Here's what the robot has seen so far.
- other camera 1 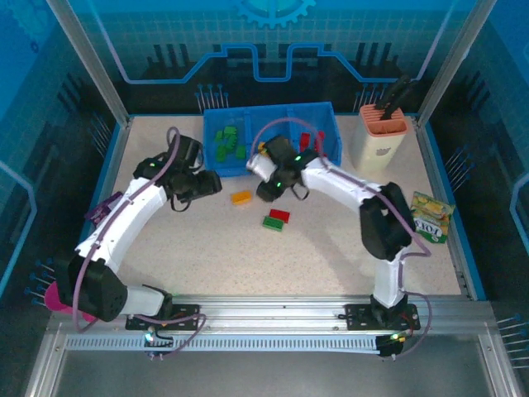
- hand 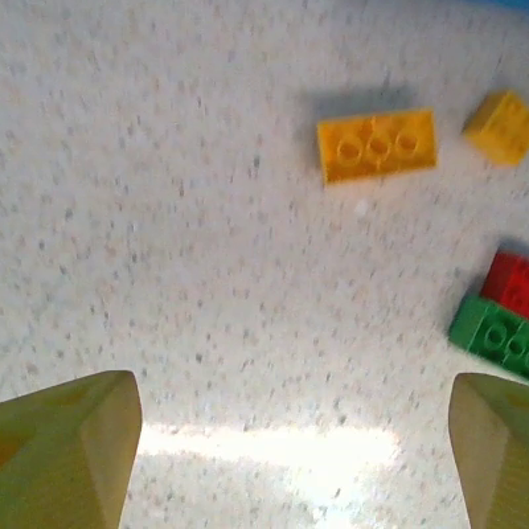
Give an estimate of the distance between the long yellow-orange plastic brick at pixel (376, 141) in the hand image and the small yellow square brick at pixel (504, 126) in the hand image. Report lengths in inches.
Approx. 3.1 inches.
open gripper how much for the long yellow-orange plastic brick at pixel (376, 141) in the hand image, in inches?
Approx. 1.2 inches.
